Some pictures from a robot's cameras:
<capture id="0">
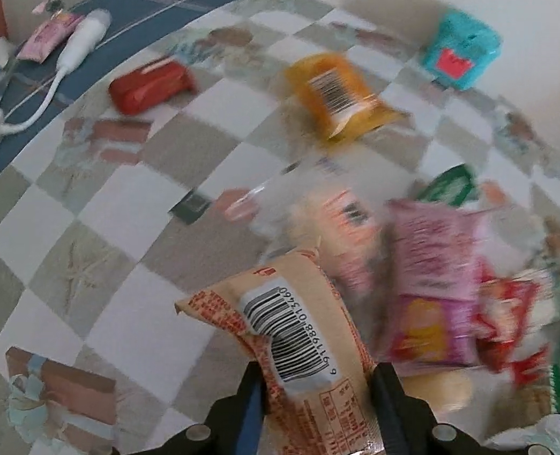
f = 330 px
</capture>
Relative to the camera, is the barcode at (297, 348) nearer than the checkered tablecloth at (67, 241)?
yes
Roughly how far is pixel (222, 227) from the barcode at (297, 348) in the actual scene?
My estimate is 133mm.
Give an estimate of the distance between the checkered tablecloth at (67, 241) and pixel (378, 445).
Estimated: 223mm.
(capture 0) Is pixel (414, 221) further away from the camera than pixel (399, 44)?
no
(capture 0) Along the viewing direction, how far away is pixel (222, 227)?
217mm or so.
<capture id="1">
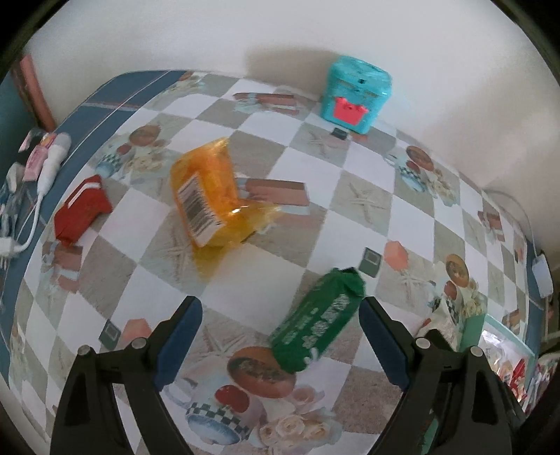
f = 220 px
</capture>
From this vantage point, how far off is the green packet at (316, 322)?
Somewhere near 119mm.
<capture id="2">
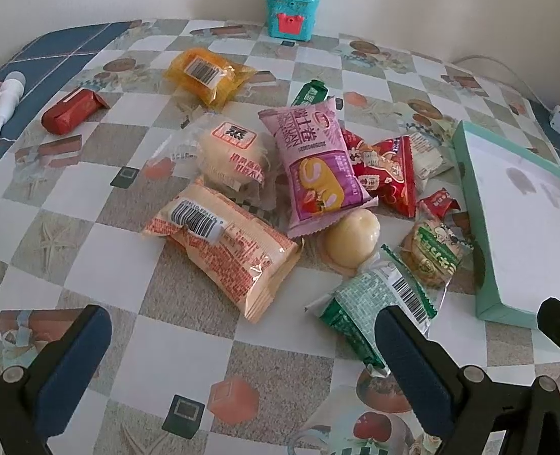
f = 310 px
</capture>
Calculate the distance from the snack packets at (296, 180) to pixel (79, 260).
I get 173mm.
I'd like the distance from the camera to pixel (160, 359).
It's about 172mm away.
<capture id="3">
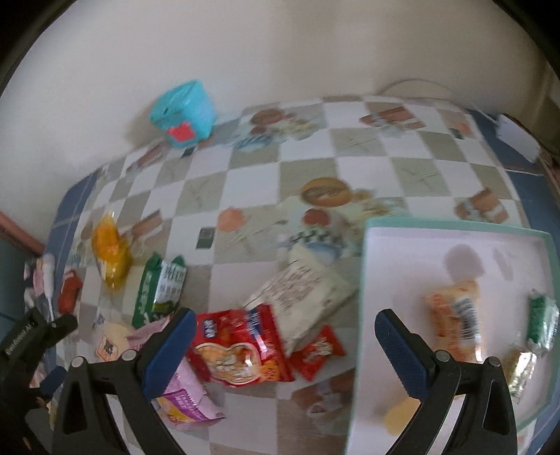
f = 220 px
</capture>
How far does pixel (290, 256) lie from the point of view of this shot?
Maybe 180mm.
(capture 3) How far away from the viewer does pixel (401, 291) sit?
That's 160mm.
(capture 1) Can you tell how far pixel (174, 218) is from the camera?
Looks like 178mm.
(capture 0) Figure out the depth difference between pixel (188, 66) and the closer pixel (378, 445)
204mm.
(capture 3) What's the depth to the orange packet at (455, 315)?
Somewhere near 112mm.
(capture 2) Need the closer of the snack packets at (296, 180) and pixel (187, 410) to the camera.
Pixel (187, 410) is closer.
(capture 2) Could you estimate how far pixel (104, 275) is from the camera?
I'd estimate 198mm.
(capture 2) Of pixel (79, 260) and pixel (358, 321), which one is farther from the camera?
That's pixel (79, 260).
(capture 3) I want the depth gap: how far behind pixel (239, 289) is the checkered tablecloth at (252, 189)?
Roughly 43mm farther from the camera.
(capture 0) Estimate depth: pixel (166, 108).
265mm or so.
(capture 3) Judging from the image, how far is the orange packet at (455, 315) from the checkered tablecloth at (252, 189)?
Roughly 229mm.
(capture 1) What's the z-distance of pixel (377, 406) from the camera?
Depth: 131mm.
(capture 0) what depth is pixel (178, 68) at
It's about 255mm away.
